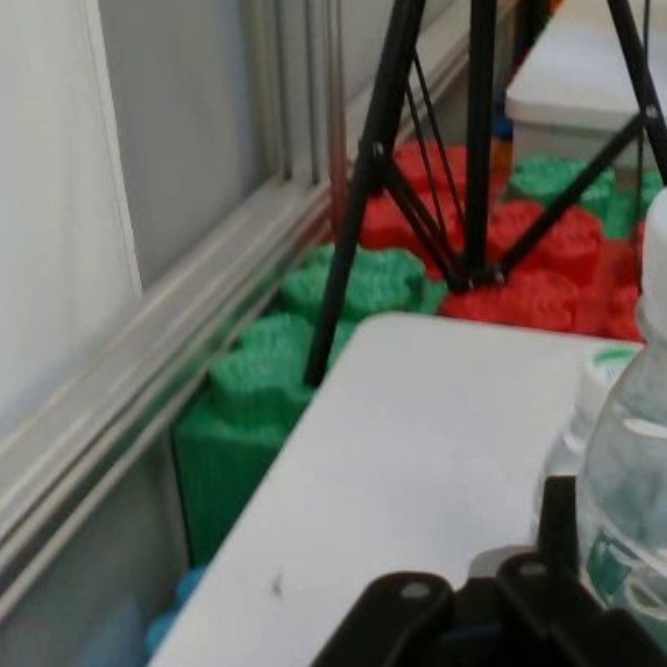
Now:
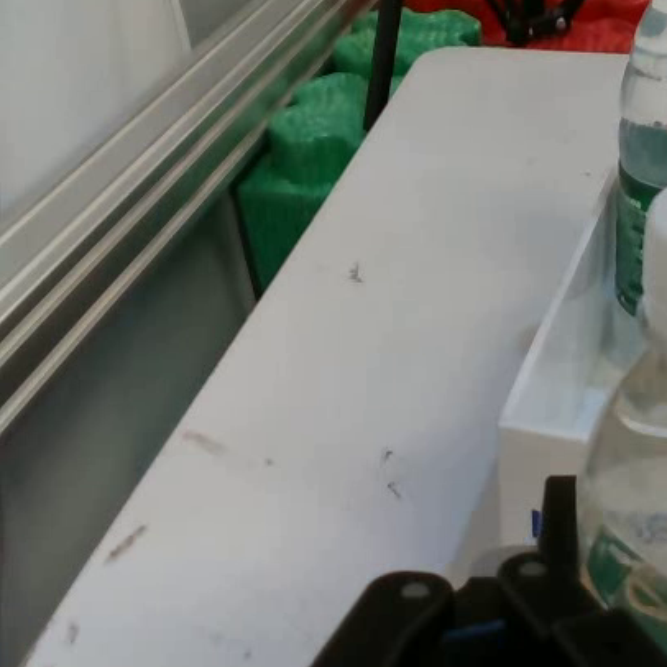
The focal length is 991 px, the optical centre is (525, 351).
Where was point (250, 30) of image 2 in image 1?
[203, 270]
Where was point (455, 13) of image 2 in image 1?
[403, 254]
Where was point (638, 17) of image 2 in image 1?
[573, 273]
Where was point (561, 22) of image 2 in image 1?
[499, 276]
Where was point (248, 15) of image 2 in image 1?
[202, 252]
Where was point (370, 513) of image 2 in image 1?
out of view
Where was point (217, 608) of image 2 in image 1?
out of view
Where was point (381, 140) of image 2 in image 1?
[318, 420]
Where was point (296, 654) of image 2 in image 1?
out of view
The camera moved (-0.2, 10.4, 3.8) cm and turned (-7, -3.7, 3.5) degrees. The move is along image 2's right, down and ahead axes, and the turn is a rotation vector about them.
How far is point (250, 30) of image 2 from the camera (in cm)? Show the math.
Match in image 1: (203, 270)
Lens distortion: small
With the camera's turn undone = (203, 270) rotated by (7, 3.7, -3.5) degrees = (260, 167)
Parallax in y = 167 - 30 = 137 px
Pixels from centre = 167 - 351 = -184 px
Depth = (focal length × move down - pixels from centre × move ahead) / parallax = (991 × 10.4 - (-184) × 3.8) / 137 = (10306.4 - (-699.2)) / 137 = 11005.6 / 137 = 80.3 cm
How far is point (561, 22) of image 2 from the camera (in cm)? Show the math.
Match in image 1: (499, 276)
Lens distortion: small
With the camera's turn undone = (499, 276) rotated by (7, 3.7, -3.5) degrees = (555, 152)
Parallax in y = 152 - 22 = 130 px
Pixels from centre = 152 - 351 = -199 px
Depth = (focal length × move down - pixels from centre × move ahead) / parallax = (991 × 10.4 - (-199) × 3.8) / 130 = (10306.4 - (-756.2)) / 130 = 11062.6 / 130 = 85.1 cm
